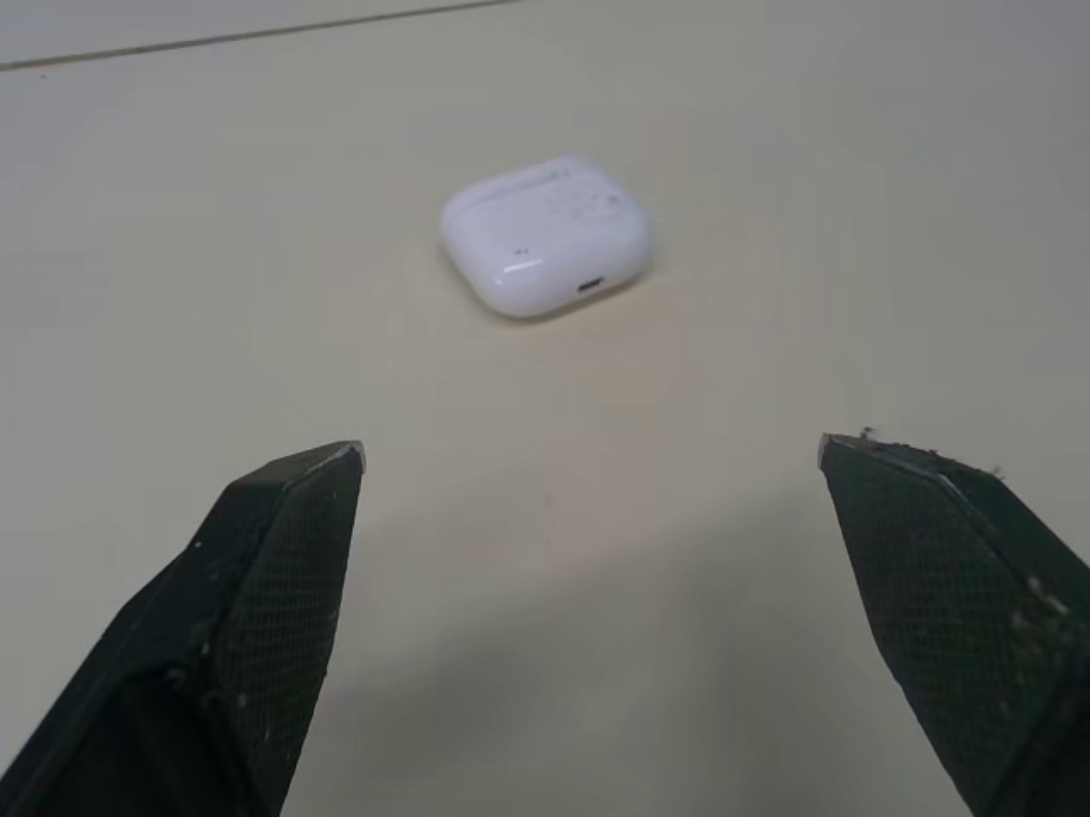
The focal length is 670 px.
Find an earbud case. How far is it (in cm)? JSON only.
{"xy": [549, 234], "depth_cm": 15.7}
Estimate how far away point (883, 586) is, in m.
0.083
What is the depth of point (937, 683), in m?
0.072
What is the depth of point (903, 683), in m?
0.078
